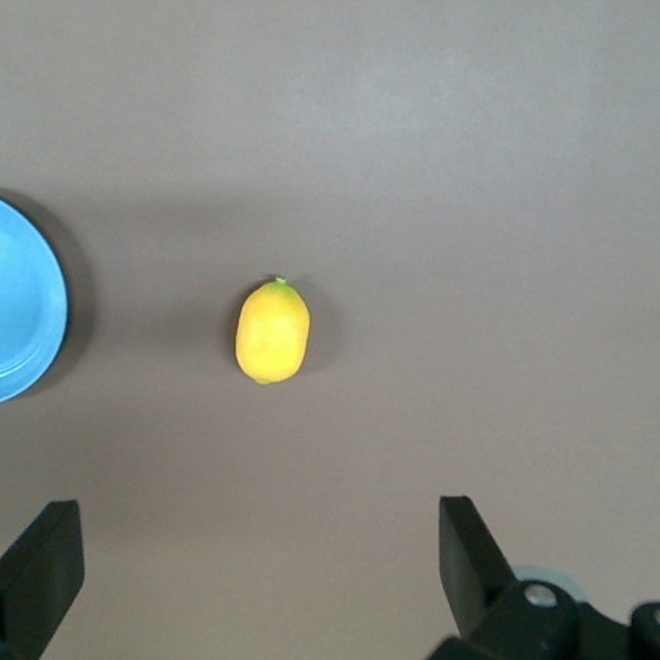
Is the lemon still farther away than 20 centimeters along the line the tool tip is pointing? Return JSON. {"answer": true}
